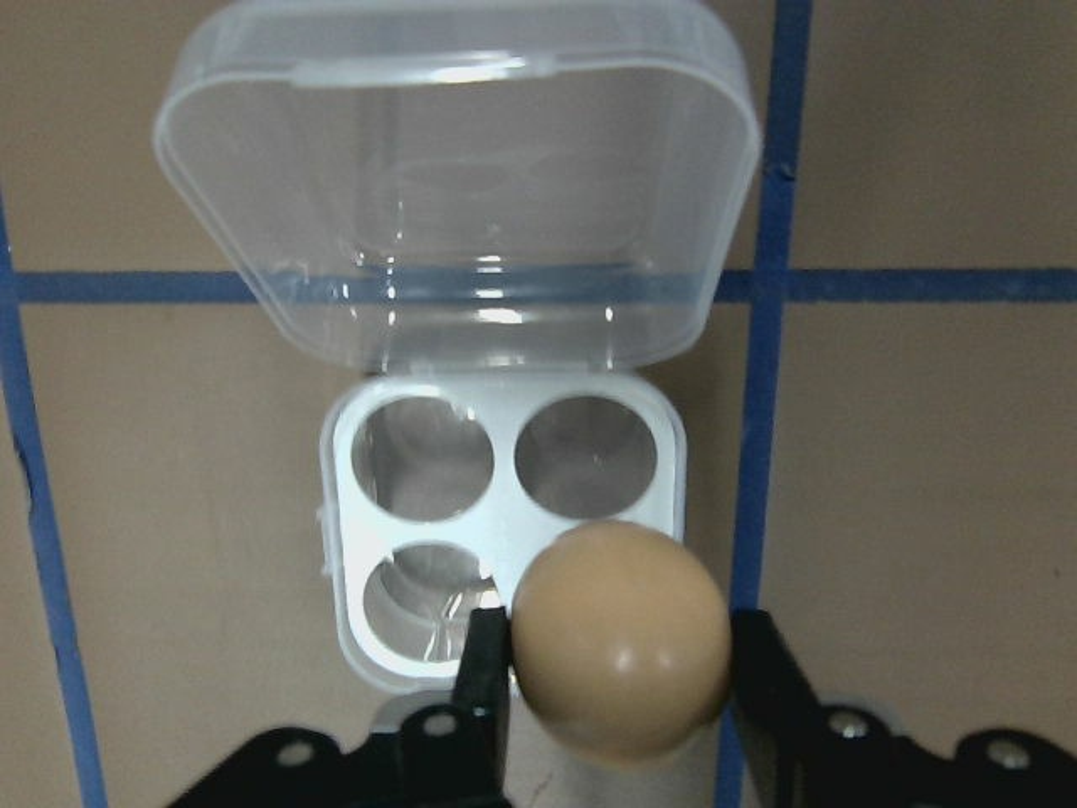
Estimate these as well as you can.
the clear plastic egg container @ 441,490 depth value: 23.5cm.
